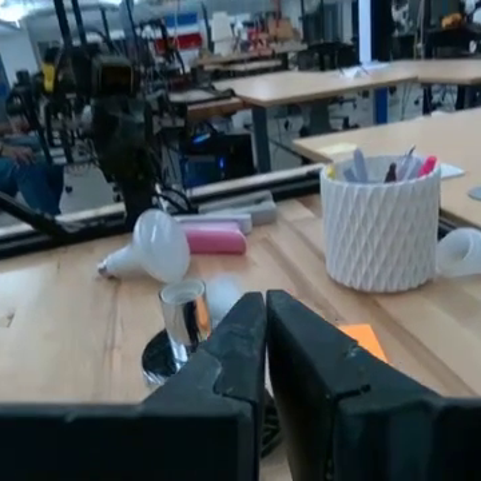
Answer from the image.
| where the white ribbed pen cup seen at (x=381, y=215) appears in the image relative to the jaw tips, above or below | above |
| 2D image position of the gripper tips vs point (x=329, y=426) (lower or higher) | higher |
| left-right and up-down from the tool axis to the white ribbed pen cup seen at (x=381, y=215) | 135 millimetres to the right, then 69 millimetres down |
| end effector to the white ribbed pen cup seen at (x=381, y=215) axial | 302 millimetres |
